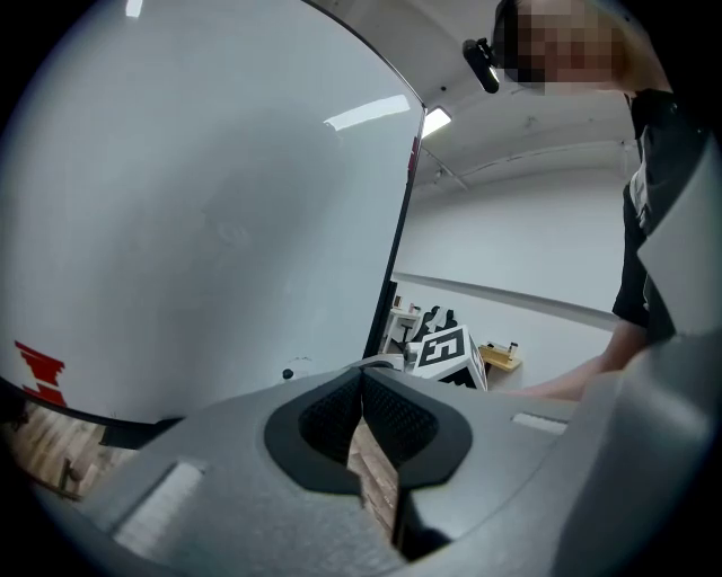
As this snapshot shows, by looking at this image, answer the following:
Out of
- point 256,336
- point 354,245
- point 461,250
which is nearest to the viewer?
point 256,336

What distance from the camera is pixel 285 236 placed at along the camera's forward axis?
0.769 feet

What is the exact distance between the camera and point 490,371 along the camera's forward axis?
1.659 metres

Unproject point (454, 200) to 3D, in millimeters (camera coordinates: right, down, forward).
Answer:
(1711, -1579, 2686)

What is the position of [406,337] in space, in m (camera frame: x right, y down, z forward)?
(0.743, 0.820, 2.608)

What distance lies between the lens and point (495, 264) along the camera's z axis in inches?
77.78

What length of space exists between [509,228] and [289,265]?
278.2 centimetres

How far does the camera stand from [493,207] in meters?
2.040

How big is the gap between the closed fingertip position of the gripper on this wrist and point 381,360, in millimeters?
168

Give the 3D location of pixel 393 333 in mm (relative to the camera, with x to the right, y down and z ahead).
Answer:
(614, 871, 3075)

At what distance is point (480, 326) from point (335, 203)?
2585 millimetres

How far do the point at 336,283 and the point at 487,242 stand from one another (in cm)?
268.3

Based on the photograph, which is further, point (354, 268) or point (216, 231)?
point (354, 268)

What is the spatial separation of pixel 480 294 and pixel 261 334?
2.686 metres

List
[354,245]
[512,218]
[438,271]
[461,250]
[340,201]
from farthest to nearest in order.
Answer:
[438,271] > [461,250] > [512,218] > [354,245] > [340,201]

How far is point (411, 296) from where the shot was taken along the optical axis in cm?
334.5

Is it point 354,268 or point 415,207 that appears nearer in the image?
point 354,268

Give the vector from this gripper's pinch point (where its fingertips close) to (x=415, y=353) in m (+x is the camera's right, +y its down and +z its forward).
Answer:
(0.064, 0.034, 0.098)

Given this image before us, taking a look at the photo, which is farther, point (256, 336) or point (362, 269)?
point (362, 269)

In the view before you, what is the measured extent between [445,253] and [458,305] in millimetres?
948

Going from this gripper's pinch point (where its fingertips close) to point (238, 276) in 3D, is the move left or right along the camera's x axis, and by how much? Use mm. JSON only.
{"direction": "left", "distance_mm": 171}

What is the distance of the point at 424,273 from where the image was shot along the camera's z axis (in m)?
3.084

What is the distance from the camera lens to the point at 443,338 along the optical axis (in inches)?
7.73

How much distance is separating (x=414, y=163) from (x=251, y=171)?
404 millimetres

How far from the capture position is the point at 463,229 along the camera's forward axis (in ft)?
8.153

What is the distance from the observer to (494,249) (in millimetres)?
2004

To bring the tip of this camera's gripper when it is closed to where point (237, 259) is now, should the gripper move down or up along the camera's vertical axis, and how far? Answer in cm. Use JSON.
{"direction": "up", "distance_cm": 8.9}
